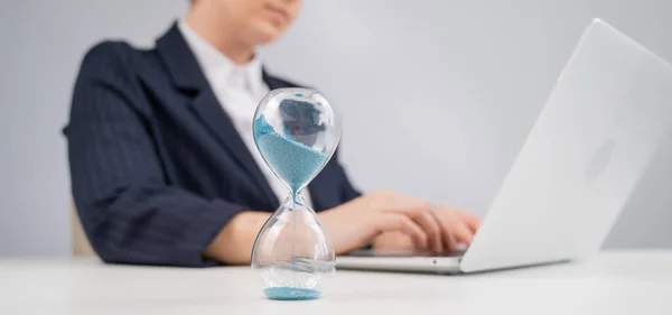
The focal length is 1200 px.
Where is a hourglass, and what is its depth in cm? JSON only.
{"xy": [295, 165], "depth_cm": 87.9}
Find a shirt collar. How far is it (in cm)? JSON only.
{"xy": [222, 62], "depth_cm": 150.5}
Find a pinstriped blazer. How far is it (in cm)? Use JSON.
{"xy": [165, 157], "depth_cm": 137.6}
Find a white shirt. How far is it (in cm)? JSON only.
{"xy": [236, 98], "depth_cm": 151.2}
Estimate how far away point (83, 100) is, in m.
1.347
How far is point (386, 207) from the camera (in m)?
1.218
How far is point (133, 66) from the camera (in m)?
1.410
